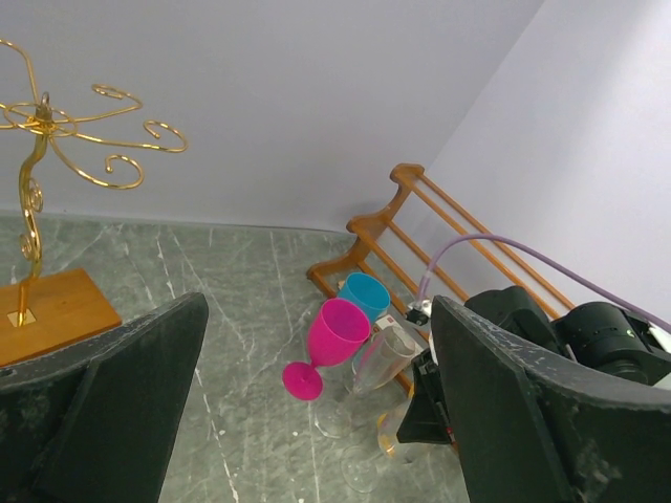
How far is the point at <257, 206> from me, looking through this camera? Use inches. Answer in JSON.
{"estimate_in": 37.6}
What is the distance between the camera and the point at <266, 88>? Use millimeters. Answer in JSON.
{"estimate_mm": 754}
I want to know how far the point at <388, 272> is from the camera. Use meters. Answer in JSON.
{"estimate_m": 1.081}
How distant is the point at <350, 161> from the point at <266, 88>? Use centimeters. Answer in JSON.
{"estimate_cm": 29.5}
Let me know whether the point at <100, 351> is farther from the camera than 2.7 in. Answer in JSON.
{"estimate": true}
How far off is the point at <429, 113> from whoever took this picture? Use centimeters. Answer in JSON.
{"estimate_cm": 97.6}
